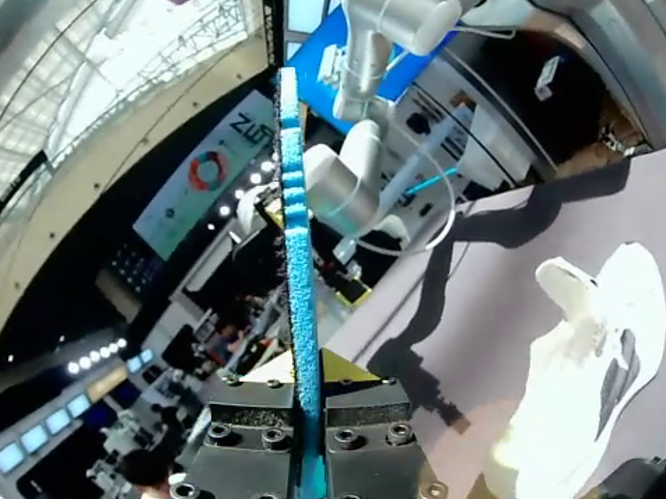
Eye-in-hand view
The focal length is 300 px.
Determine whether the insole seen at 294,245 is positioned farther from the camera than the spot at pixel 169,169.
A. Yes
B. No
B
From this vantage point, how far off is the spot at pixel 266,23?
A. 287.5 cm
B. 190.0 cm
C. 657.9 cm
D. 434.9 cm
D
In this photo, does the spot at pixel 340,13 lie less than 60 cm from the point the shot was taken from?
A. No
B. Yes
A
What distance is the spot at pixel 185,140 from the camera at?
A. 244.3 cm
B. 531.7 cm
B
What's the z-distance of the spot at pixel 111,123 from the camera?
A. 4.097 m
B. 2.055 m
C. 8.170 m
A
